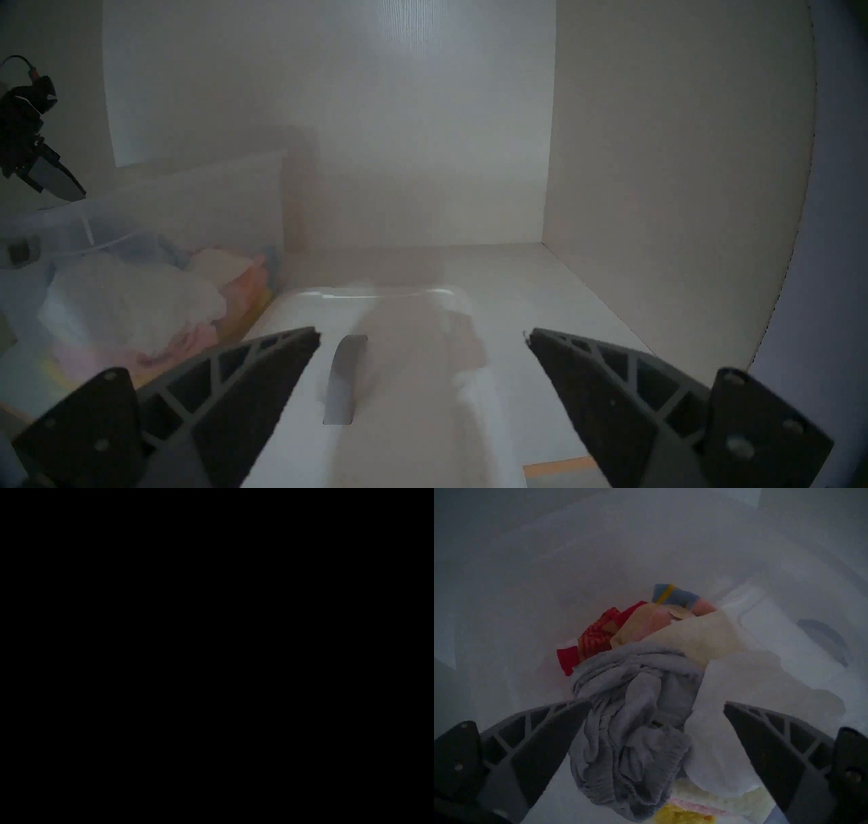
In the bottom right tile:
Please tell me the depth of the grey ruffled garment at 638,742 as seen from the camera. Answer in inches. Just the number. 6.3
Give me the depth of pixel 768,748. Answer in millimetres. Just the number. 72
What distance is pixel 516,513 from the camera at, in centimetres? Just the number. 24.8
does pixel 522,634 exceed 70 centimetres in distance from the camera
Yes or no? No.
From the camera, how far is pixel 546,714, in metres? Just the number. 0.086
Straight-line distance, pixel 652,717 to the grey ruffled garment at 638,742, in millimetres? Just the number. 26
